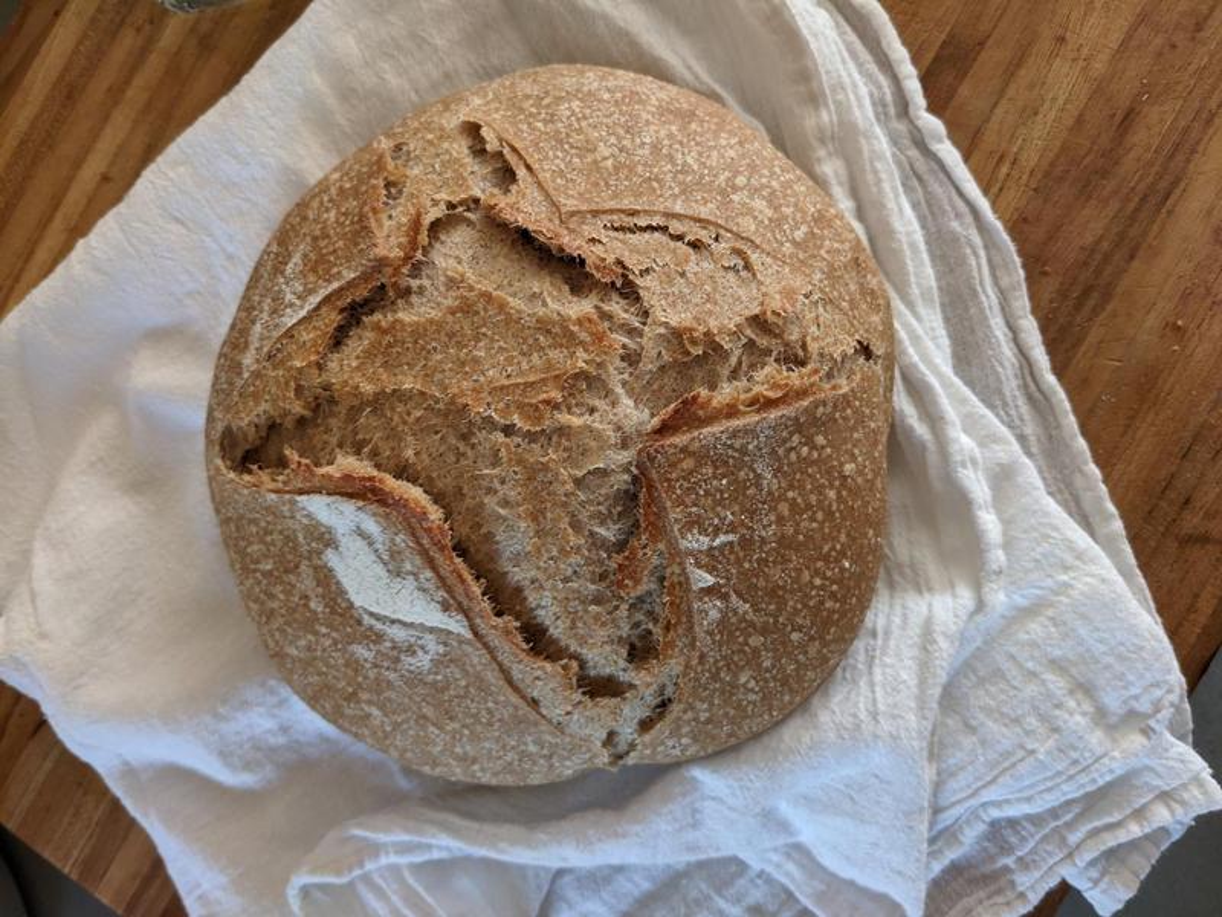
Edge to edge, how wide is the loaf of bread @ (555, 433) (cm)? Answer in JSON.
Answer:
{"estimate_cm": 22.5}
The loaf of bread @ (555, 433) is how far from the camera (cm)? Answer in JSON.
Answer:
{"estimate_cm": 47.1}
